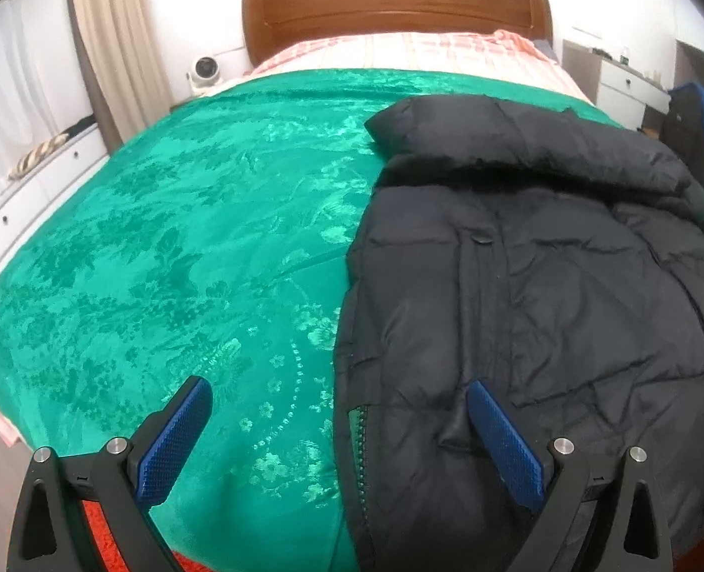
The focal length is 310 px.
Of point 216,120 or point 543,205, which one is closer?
point 543,205

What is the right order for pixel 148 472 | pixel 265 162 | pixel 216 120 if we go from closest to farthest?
1. pixel 148 472
2. pixel 265 162
3. pixel 216 120

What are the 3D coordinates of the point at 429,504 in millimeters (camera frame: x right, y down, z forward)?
(28, 76, 86)

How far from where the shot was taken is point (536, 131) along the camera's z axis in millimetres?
228

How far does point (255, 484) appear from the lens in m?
0.12

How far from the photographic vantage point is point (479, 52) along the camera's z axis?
1.09 metres

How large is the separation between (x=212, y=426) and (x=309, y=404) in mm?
57

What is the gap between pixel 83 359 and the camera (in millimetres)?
173

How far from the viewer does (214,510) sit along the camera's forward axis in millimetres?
115

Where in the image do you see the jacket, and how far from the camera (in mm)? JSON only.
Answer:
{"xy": [541, 310], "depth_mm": 132}

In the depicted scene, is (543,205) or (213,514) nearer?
(213,514)

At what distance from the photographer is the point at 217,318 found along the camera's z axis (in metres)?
0.20

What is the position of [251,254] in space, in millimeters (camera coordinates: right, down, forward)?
(-79, -25, 235)

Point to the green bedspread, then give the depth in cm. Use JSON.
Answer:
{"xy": [166, 271], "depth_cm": 23.4}

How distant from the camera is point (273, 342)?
0.589 ft

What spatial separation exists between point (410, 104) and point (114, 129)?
70.95 inches

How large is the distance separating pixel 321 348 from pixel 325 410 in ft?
0.12

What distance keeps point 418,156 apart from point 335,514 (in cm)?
25.1

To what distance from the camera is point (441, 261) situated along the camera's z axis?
16.5 cm
